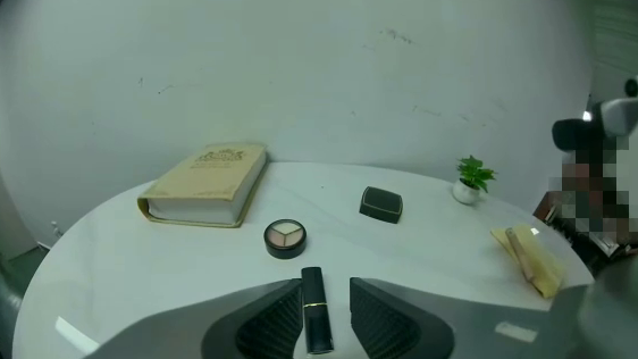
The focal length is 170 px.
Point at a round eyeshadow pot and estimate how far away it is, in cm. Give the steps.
Pixel: (285, 236)
Endpoints: (265, 239), (305, 239)
Apparent size = 305 - 265 = 40 px
Real size ≈ 4.7 cm
Depth = focal length * real size / apparent size = 170 * 4.7 / 40 = 20.0 cm
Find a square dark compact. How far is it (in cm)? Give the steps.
Pixel: (379, 203)
Endpoints: (362, 199), (401, 210)
Apparent size = sqrt((401 - 362)^2 + (210 - 199)^2) = 41 px
Real size ≈ 6.4 cm
Depth = focal length * real size / apparent size = 170 * 6.4 / 41 = 26.5 cm
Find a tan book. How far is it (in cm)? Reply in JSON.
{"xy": [210, 188], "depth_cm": 20.2}
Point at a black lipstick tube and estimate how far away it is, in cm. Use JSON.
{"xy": [318, 335], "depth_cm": 10.8}
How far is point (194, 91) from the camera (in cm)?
28.0
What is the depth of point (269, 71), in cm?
29.1
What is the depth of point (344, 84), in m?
0.33
